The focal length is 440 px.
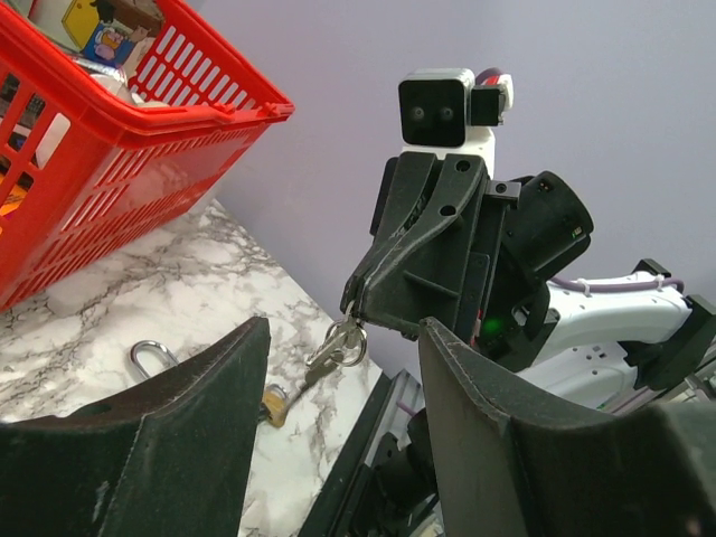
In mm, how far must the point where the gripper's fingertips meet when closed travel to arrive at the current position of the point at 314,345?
558

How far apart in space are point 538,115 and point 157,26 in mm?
562

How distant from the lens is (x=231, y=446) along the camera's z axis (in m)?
0.108

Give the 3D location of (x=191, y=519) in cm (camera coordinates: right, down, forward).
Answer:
(-3.3, 4.8, 8.4)

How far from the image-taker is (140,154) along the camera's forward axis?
1.040 ft

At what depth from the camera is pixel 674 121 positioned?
65.4 cm

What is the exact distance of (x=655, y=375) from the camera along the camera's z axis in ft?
1.509

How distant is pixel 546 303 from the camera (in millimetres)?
348

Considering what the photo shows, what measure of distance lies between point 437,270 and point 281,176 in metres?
0.638

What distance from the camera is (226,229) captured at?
2.489 ft

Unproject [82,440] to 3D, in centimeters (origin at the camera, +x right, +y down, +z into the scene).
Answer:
(-3.3, 2.0, 5.2)

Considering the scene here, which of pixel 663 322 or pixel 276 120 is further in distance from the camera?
pixel 276 120

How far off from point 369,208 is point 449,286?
22.47 inches

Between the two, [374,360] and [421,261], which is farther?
[374,360]

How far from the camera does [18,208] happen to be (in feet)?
0.922

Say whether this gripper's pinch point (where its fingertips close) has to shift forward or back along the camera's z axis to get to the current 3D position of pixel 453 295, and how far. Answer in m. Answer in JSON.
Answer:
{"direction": "forward", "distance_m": 0.073}

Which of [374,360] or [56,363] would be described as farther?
[374,360]

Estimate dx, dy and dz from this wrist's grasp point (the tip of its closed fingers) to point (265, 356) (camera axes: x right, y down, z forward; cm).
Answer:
(-2.6, 0.9, -0.2)

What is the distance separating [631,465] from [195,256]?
654 mm

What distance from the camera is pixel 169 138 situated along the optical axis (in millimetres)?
300

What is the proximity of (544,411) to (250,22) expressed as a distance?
87.0 centimetres

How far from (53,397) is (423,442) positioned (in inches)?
14.46

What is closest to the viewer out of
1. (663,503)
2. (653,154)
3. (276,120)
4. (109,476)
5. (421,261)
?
(663,503)

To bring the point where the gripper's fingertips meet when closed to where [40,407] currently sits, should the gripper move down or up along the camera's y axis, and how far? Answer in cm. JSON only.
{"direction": "down", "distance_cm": 8.5}

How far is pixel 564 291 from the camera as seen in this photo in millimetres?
396

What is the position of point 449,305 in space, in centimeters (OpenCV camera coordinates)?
(4.5, 1.6, 22.5)

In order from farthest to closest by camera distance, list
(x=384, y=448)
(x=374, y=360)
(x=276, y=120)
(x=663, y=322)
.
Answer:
(x=374, y=360) > (x=384, y=448) > (x=276, y=120) > (x=663, y=322)
